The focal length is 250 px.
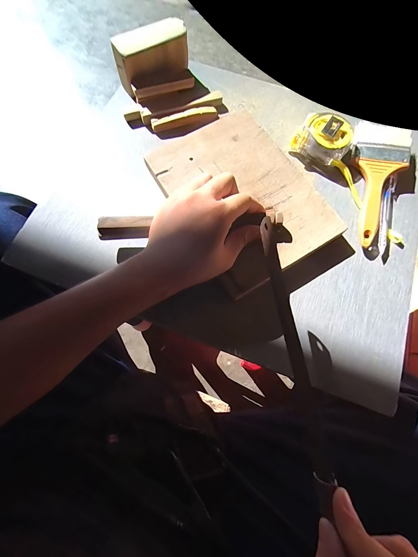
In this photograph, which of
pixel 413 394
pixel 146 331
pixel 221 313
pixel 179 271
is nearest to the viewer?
pixel 179 271

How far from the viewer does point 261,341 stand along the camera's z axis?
276mm

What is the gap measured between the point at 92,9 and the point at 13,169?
0.848 meters

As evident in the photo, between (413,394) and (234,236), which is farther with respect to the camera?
(413,394)

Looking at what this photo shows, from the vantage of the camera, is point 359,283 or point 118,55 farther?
point 118,55

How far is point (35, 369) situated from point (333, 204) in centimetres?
38.2

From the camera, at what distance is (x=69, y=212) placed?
1.057 feet

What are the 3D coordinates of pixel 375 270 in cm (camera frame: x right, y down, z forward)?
(19.9, -1.0, 30.5)

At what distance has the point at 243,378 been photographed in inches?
29.40

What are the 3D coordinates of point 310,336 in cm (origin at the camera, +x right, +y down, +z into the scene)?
(11.2, 6.4, 28.0)

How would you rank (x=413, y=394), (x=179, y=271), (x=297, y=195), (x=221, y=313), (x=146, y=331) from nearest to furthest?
(x=179, y=271)
(x=221, y=313)
(x=297, y=195)
(x=413, y=394)
(x=146, y=331)

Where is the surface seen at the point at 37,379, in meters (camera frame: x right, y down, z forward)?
(-0.161, 0.095, 0.240)

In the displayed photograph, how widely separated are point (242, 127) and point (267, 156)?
2.17 inches

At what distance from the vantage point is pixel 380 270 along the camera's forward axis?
0.304m

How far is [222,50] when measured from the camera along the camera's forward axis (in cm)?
115.4

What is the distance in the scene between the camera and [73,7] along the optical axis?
1192mm

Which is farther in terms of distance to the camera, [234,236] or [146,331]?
[146,331]

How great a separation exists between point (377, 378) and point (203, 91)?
43.2cm

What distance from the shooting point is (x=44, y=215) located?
31.9 centimetres

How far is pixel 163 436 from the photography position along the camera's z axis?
1.019 ft

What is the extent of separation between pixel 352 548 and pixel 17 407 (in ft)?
0.929

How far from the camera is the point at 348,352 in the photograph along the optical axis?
0.275 m

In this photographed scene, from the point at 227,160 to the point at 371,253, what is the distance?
8.37 inches
